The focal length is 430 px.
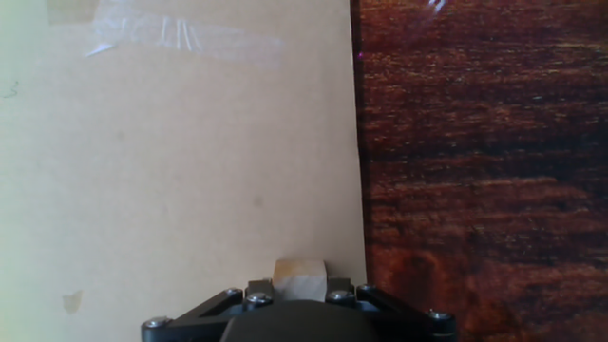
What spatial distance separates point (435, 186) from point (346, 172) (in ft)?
0.192

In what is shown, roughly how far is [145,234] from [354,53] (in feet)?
0.567

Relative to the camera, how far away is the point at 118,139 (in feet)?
0.871

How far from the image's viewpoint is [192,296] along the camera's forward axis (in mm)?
271

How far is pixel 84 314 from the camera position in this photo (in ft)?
0.890

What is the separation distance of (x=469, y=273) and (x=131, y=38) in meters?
0.258

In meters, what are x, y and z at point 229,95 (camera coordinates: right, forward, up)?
(-0.048, 0.265, 0.044)

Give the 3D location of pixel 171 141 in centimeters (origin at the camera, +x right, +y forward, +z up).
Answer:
(-8.4, 26.6, 1.6)

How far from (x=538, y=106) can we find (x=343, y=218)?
142 millimetres

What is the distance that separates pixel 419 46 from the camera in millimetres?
270

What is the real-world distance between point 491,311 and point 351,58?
0.185m

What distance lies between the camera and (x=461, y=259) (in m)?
0.277

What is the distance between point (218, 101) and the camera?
26.5cm

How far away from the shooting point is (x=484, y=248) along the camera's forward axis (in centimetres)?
27.7

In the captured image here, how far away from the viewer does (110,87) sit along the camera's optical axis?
264 mm

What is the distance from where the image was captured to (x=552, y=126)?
0.274 meters

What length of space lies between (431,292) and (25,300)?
10.16 inches

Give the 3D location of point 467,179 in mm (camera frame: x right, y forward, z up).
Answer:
(103, 275, -8)
